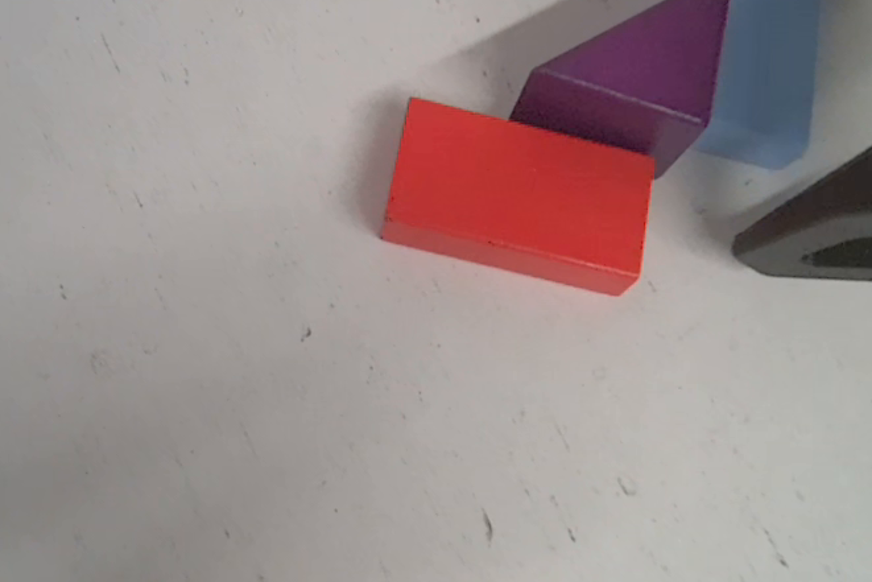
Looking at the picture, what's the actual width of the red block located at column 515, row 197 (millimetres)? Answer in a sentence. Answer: A gripper closing on the red block located at column 515, row 197 needs an opening of about 31 millimetres.
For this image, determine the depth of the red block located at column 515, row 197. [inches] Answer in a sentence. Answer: From the viewpoint of this photo, the red block located at column 515, row 197 is 7.9 inches away.
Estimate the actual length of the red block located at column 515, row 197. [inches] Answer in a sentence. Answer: Tip to tip, the red block located at column 515, row 197 measures about 2.3 inches.
